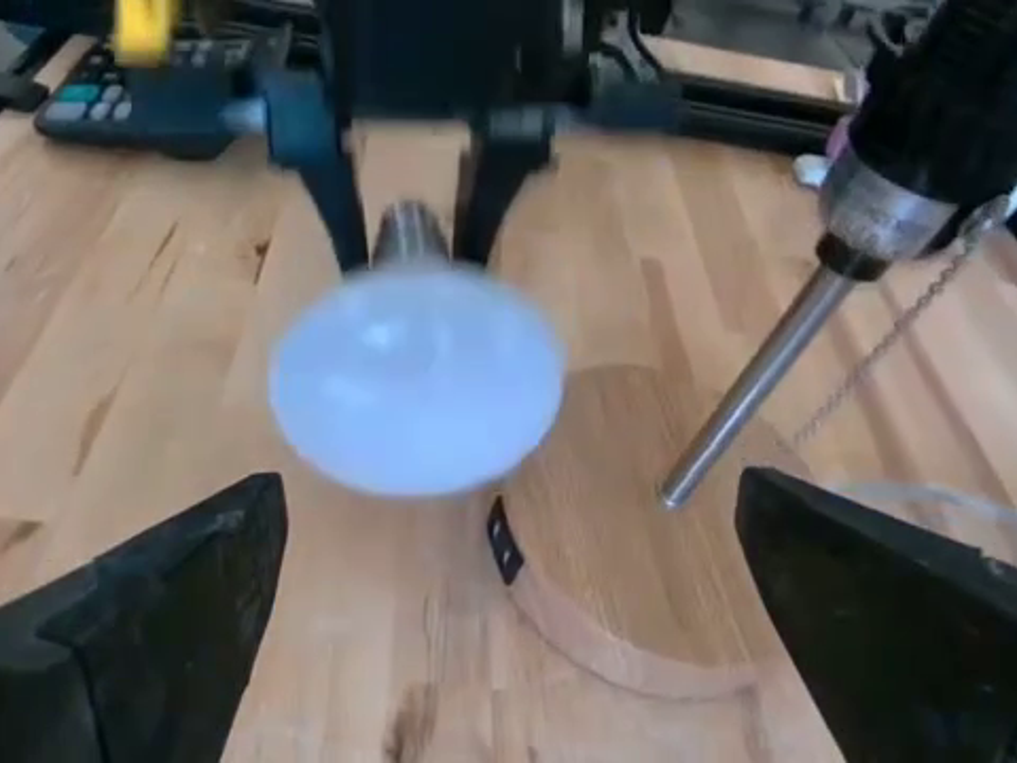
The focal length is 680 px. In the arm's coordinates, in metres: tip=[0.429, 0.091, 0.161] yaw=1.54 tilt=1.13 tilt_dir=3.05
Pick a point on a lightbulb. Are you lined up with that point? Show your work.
Lightbulb: at (418, 363)
Where the gripper would land if lowered vertically: (424, 755)
Error right in the picture ≈ -0.015 m
Error up in the picture ≈ 0.069 m
Picture right, in the arm's axes = (cos(yaw), sin(yaw)) = (cos(1.54), sin(1.54)) = (0.031, 1.000)
Picture up, in the arm's axes = (-sin(yaw), cos(yaw)) = (-1.000, 0.031)
Move = error right × picture right + error up × picture up = -0.015 × (0.031, 1.000) + 0.069 × (-1.000, 0.031) = (-0.069, -0.013) m
New position = tip + move = (0.429, 0.091) + (-0.069, -0.013) = (0.360, 0.078) m
Length of the move = √((-0.069)² + (-0.013)²) = 0.070 m
Lined up (within 0.02 m)? 0.070 ≥ 0.02, so no
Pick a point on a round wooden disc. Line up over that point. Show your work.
Round wooden disc: at (634, 592)
Where the gripper would land if lowered vertically: (424, 755)
Error right in the picture ≈ 0.069 m
Error up in the picture ≈ 0.047 m
Picture right, in the arm's axes = (cos(yaw), sin(yaw)) = (cos(1.54), sin(1.54)) = (0.031, 1.000)
Picture up, in the arm's axes = (-sin(yaw), cos(yaw)) = (-1.000, 0.031)
Move = error right × picture right + error up × picture up = 0.069 × (0.031, 1.000) + 0.047 × (-1.000, 0.031) = (-0.045, 0.070) m
New position = tip + move = (0.429, 0.091) + (-0.045, 0.070) = (0.384, 0.161) m
Length of the move = √((-0.045)² + 0.070²) = 0.083 m
Lined up to begin with (within 0.02 m)? 0.083 ≥ 0.02, so no
